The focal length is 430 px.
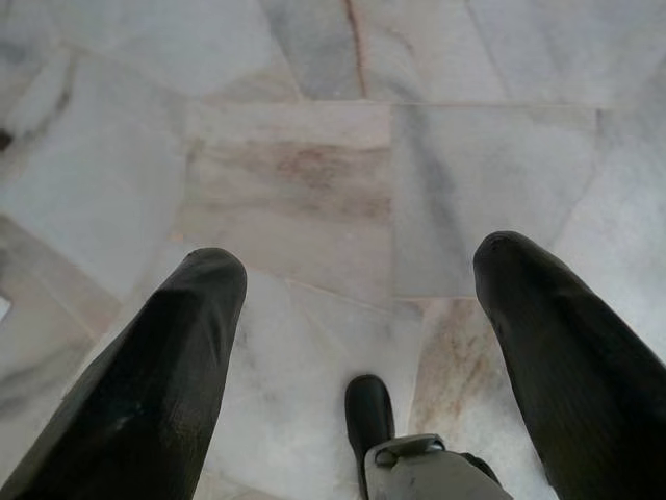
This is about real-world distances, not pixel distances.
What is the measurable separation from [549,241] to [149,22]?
0.783 m

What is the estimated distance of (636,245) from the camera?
67.9 centimetres

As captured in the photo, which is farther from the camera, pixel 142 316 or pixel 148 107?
pixel 148 107

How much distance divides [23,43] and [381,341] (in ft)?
2.772

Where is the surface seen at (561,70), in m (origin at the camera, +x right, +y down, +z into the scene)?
(0.373, -0.298, 0.700)

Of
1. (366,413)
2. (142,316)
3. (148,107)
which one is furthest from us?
(148,107)

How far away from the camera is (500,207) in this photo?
2.218 feet

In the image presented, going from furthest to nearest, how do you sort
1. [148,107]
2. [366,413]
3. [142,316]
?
[148,107] > [366,413] > [142,316]

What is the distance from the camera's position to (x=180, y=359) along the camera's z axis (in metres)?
0.063

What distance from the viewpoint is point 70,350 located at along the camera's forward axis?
649 mm

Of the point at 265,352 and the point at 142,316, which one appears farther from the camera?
the point at 265,352

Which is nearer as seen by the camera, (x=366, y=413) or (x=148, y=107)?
(x=366, y=413)

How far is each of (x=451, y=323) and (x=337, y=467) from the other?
27.4cm

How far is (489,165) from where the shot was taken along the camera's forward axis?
681mm

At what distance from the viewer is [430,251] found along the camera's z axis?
666 millimetres

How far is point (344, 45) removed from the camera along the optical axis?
2.275ft

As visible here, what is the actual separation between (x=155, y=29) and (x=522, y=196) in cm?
69.1

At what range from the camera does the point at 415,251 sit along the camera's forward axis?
66.5 cm

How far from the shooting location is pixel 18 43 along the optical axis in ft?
2.585

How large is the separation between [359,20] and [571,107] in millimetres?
377

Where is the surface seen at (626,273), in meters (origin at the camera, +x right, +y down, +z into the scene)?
(0.464, 0.037, 0.675)

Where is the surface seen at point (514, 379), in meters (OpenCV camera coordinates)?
(0.035, 0.026, 0.084)

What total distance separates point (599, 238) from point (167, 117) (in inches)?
28.63
